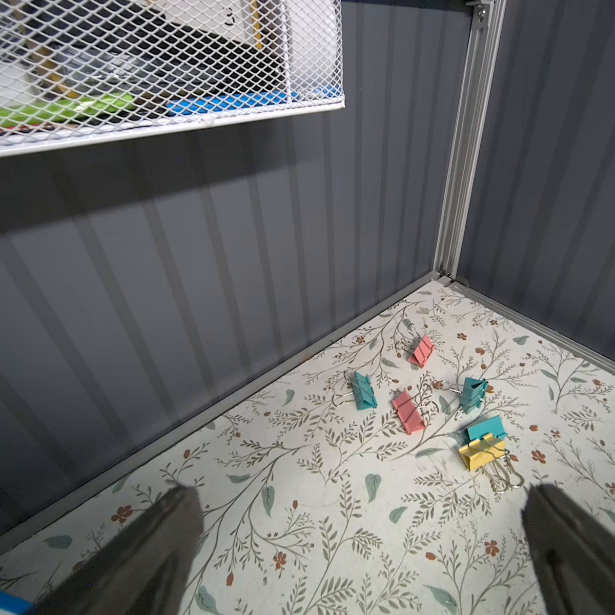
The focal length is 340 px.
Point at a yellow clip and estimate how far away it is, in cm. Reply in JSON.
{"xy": [483, 449], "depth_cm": 40.6}
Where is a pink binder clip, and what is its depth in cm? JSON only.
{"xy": [404, 404], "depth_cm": 47.2}
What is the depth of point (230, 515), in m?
0.37
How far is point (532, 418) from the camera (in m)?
0.47
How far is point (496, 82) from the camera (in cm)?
58.1
